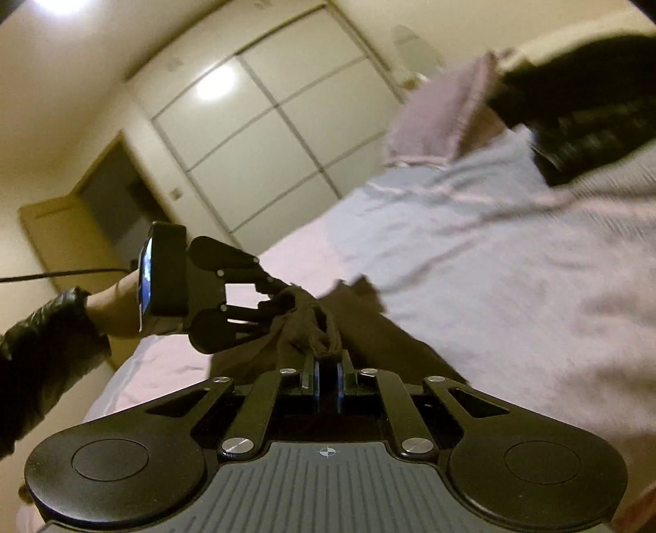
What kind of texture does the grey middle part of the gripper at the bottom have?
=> It has a ribbed texture of fine parallel ridges.
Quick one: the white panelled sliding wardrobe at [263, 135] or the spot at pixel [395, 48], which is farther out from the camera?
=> the white panelled sliding wardrobe at [263, 135]
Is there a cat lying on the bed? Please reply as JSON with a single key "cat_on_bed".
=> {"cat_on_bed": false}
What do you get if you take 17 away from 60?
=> 43
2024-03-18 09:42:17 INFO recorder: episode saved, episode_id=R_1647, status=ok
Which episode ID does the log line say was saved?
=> The saved episode ID is R_1647.
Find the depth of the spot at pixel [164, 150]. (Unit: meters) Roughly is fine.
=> 2.0 meters
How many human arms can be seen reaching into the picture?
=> Just one.
